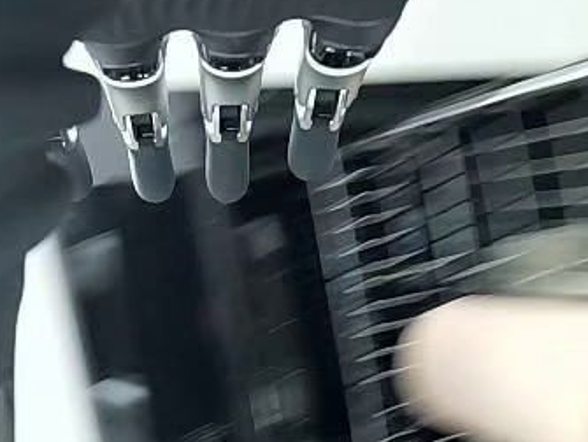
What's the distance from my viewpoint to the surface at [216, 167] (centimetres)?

Roughly 18.4 centimetres.

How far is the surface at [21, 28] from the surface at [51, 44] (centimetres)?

They're about 0.4 centimetres apart.

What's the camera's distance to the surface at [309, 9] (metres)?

Roughly 0.088 metres from the viewpoint.

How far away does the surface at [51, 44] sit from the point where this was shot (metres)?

Its depth is about 0.053 metres.

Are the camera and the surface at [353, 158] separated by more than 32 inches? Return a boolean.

False

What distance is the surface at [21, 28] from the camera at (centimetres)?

Its depth is about 4.9 centimetres.

